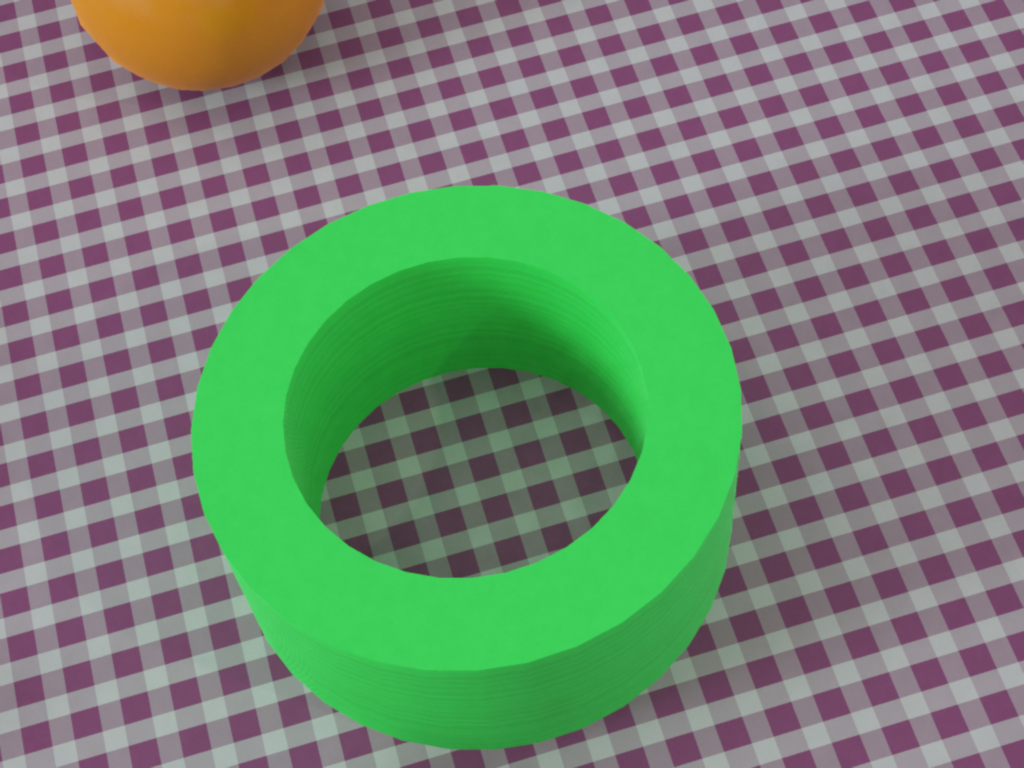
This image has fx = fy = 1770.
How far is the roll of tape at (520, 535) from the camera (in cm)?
38.7
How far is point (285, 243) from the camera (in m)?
0.45
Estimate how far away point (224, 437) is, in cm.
36.7
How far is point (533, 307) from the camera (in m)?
0.40
